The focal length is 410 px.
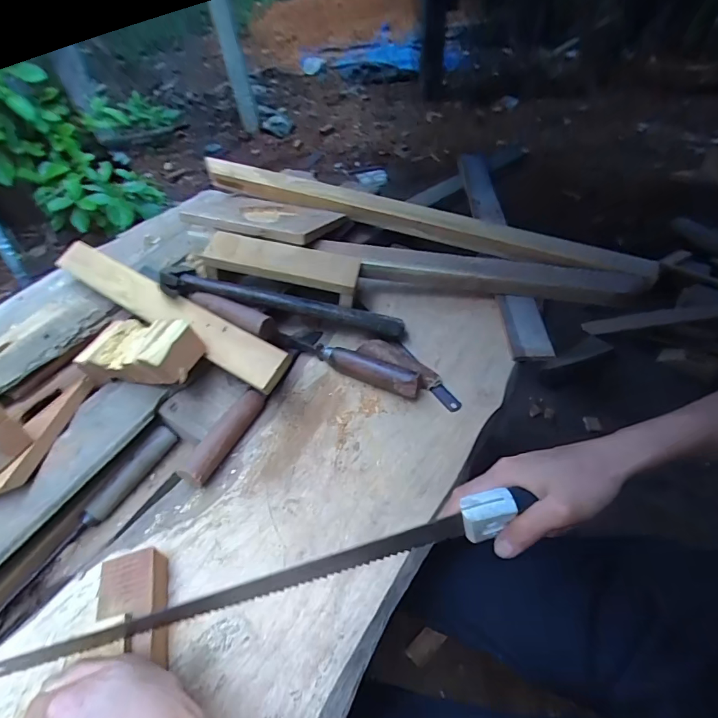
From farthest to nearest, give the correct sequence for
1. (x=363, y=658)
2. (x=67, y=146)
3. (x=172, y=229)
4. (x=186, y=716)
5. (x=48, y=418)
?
(x=67, y=146)
(x=172, y=229)
(x=48, y=418)
(x=363, y=658)
(x=186, y=716)

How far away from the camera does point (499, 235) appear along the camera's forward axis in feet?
2.119

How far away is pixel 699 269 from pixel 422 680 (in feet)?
5.368

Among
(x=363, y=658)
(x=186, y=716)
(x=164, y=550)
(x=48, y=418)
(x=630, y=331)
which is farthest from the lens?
(x=630, y=331)

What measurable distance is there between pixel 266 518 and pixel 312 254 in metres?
0.347

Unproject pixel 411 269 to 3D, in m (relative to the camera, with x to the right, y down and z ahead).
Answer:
(0.076, -0.127, 0.591)

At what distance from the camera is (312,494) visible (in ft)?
1.450

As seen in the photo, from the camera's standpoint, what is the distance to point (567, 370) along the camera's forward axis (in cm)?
129.8

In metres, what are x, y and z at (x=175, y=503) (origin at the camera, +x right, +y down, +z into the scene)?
(-0.198, 0.157, 0.447)

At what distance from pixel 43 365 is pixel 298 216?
0.406 m

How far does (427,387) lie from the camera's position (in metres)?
0.517

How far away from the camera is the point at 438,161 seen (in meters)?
2.344

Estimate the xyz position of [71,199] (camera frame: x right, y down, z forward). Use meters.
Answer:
(-1.182, -0.654, 1.700)

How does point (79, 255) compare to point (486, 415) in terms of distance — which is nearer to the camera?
point (486, 415)

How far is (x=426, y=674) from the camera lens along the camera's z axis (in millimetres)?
842

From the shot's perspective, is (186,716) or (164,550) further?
(164,550)

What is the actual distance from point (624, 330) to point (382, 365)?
1183 millimetres

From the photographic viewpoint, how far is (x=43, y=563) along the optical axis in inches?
16.74

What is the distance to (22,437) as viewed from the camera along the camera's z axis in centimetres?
42.2

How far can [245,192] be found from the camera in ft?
2.377

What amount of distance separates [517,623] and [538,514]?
198 mm

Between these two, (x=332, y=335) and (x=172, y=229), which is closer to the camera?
(x=332, y=335)

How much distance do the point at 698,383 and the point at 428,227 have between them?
3.769ft
